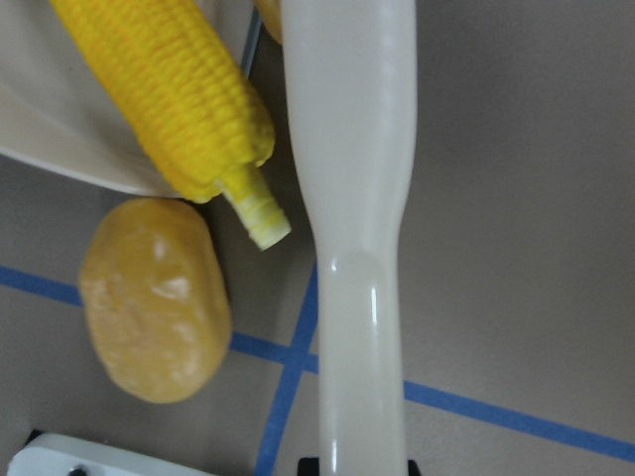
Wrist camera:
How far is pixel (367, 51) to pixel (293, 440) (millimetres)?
Close to 206 millimetres.

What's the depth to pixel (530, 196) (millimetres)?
Close to 217 millimetres.

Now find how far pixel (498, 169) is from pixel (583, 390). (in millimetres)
Roughly 123 millimetres in a straight line.

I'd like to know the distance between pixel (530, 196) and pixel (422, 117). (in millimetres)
approx 64 millimetres

